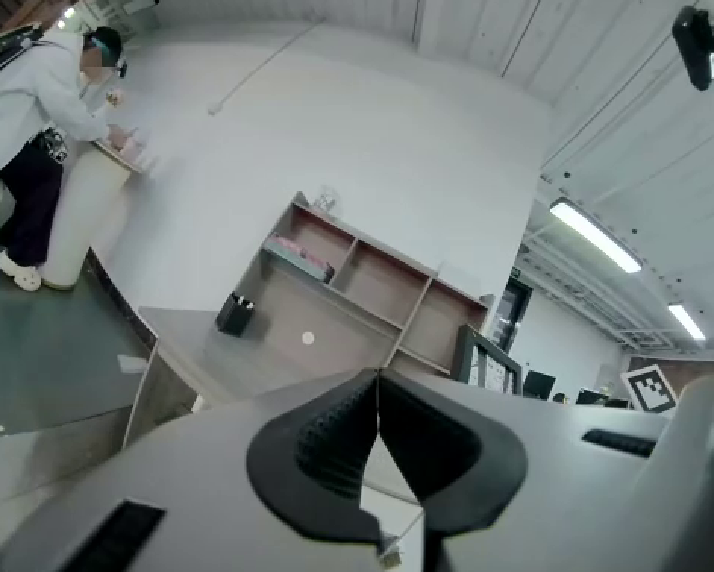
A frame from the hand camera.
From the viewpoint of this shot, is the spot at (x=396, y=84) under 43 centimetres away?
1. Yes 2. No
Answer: 2
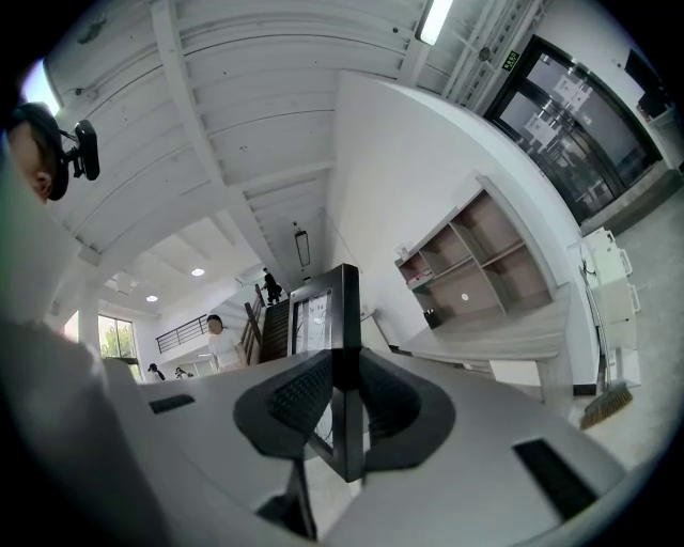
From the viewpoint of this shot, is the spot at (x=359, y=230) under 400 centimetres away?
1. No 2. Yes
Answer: 2
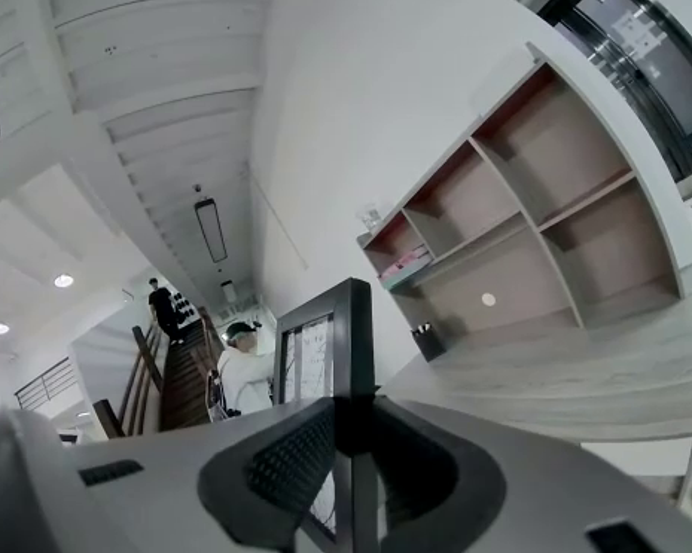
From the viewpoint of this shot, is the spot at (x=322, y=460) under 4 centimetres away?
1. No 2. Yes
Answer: 1
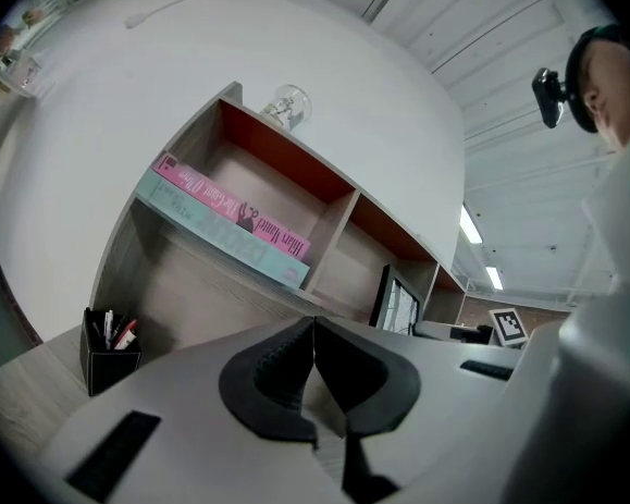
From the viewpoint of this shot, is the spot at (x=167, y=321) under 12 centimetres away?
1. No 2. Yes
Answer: 1
